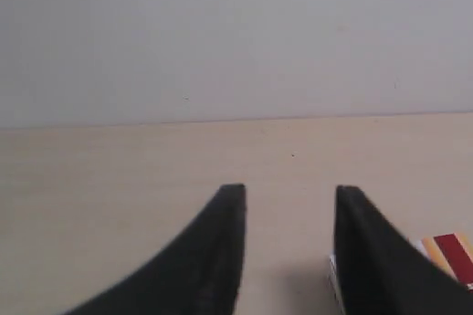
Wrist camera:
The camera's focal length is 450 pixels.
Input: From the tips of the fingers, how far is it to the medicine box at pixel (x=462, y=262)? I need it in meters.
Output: 0.301 m
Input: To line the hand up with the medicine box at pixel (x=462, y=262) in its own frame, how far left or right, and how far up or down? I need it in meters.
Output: right: 0.138 m, down: 0.182 m
